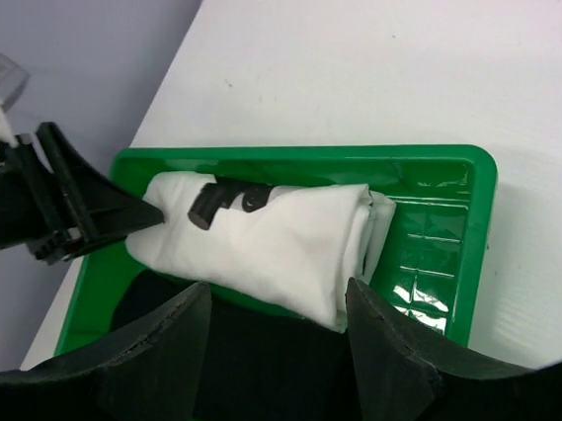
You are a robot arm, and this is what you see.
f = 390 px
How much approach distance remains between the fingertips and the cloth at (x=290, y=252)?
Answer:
Close to 8.8cm.
